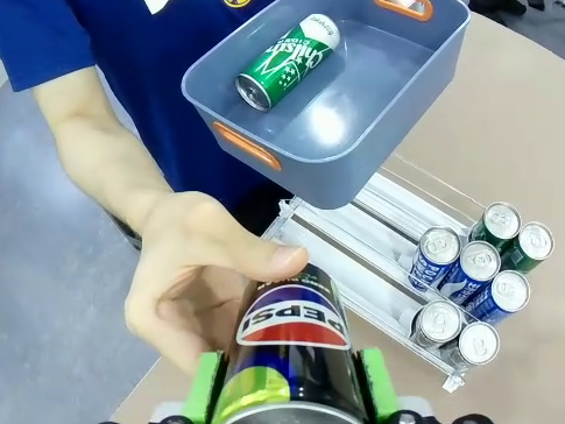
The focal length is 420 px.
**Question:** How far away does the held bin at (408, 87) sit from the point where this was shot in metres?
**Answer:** 0.352 m

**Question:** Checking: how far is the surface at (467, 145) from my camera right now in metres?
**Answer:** 0.695 m

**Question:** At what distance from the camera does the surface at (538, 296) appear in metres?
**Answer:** 0.566 m

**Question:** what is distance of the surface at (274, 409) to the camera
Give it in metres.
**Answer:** 0.096 m

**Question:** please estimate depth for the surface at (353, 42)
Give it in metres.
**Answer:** 0.500 m

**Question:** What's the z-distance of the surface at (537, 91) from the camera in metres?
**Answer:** 0.727 m

